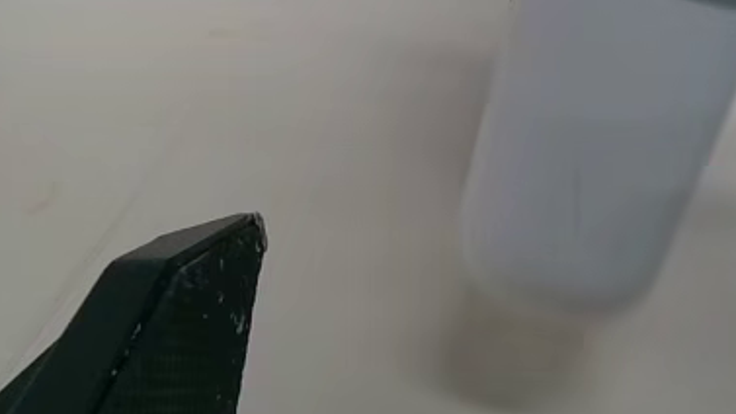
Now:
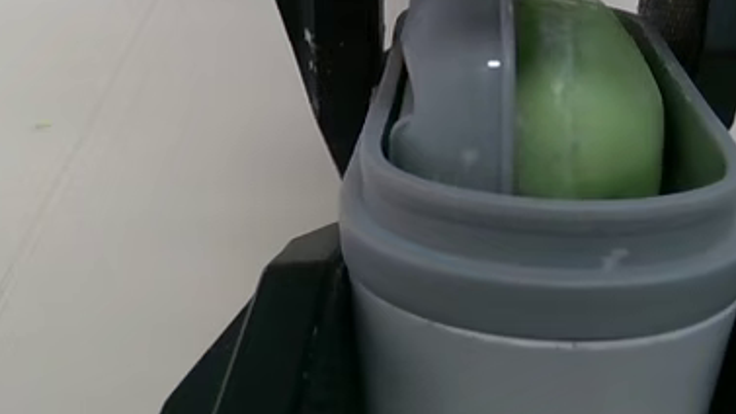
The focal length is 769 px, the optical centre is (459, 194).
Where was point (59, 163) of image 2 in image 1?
[231, 59]
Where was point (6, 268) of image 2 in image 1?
[180, 129]
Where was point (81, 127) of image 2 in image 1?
[251, 36]
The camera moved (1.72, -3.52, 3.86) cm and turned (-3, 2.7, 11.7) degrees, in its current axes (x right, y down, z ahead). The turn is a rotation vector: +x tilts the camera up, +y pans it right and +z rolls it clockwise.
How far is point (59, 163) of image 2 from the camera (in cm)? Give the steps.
Same point in image 1: (231, 59)
Lens distortion: small
With the camera's turn undone = (231, 59) rotated by (3, -2.7, -11.7) degrees = (161, 69)
Disparity in x = 161 - 59 = 102 px
Pixels from centre = 161 - 459 = -298 px
Depth = (focal length * move right - pixels from centre * move ahead) / disparity = (769 * 1.72 - (-298) * 3.86) / 102 = (1322.68 - (-1150.28)) / 102 = 2472.96 / 102 = 24.2 cm
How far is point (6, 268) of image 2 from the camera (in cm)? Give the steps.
Same point in image 1: (180, 129)
Lens distortion: small
With the camera's turn undone = (180, 129) rotated by (3, -2.7, -11.7) degrees = (126, 150)
Disparity in x = 126 - 6 = 120 px
Pixels from centre = 126 - 459 = -333 px
Depth = (focal length * move right - pixels from centre * move ahead) / disparity = (769 * 1.72 - (-333) * 3.86) / 120 = (1322.68 - (-1285.38)) / 120 = 2608.06 / 120 = 21.7 cm
